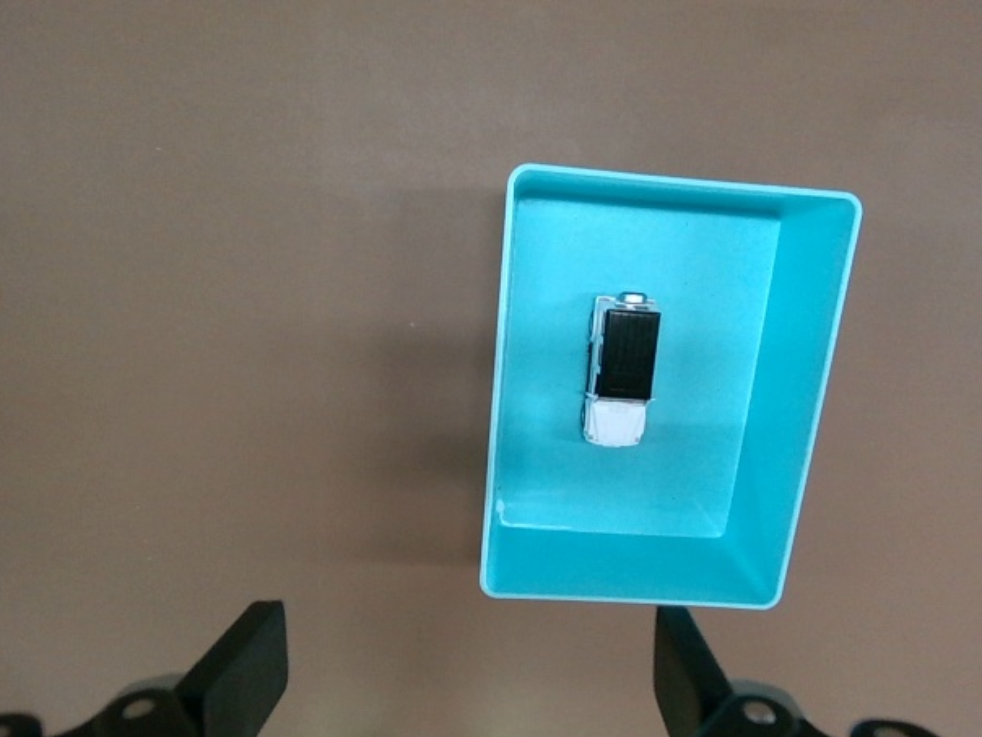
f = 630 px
Please say distance from gripper finger tip until the bin located at (800, 405). Use cm. A rough figure will do. Answer in JSON.
=> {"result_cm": 39}
